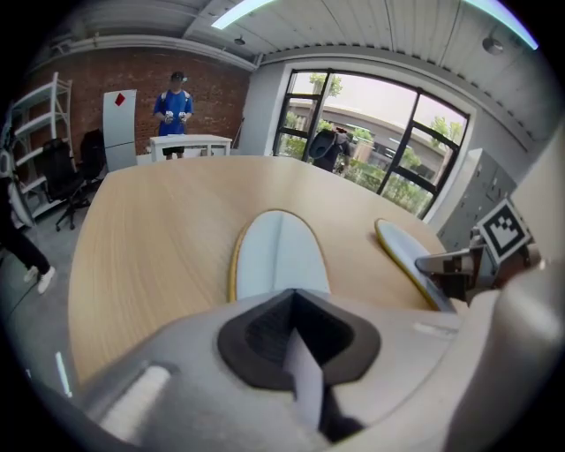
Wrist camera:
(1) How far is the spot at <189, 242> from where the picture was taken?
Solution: around 12.5 cm
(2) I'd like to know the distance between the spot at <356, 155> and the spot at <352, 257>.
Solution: around 251.6 cm
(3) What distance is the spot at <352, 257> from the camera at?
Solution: around 17.5 cm
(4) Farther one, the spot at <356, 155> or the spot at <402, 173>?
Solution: the spot at <356, 155>
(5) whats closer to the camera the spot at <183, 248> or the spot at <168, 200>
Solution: the spot at <183, 248>
